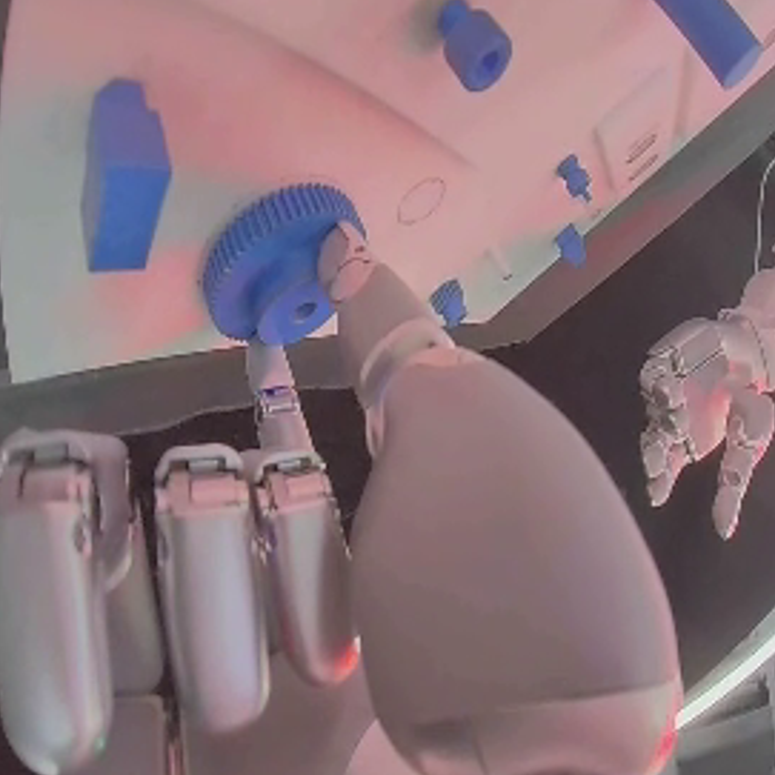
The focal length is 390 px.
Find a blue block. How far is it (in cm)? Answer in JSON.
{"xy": [127, 178], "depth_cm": 5.4}
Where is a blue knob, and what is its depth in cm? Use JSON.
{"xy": [476, 47], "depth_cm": 6.5}
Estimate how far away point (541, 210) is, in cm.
22.9
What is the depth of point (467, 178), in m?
0.159
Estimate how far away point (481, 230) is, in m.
0.212
